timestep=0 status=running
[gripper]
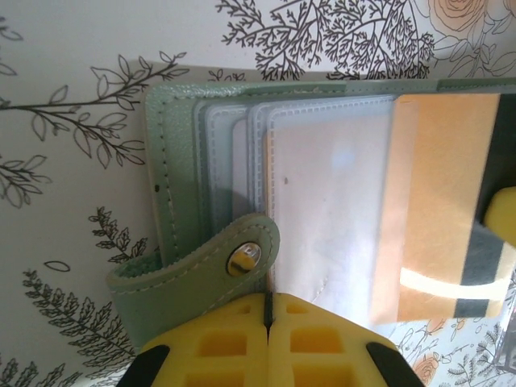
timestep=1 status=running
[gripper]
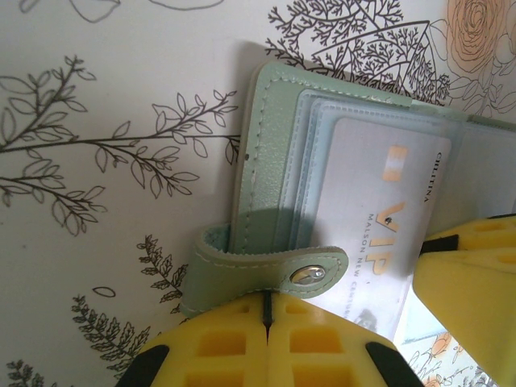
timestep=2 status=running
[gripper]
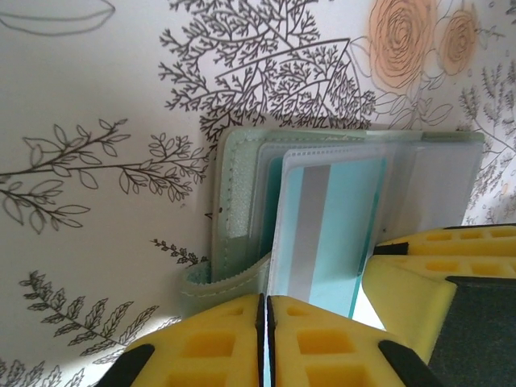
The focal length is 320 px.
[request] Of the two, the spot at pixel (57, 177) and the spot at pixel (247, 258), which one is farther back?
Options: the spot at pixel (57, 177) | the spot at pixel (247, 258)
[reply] the spot at pixel (247, 258)
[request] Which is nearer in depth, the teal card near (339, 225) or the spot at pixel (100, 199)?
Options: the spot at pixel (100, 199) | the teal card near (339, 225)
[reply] the spot at pixel (100, 199)
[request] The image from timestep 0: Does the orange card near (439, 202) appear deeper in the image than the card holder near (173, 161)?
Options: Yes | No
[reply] Yes
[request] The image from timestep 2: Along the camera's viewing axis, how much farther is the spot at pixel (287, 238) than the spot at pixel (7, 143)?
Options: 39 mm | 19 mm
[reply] 39 mm
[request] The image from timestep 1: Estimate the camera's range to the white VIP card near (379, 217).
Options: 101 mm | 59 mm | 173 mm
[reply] 101 mm
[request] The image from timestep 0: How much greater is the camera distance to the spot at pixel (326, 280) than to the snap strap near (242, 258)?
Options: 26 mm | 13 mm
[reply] 26 mm
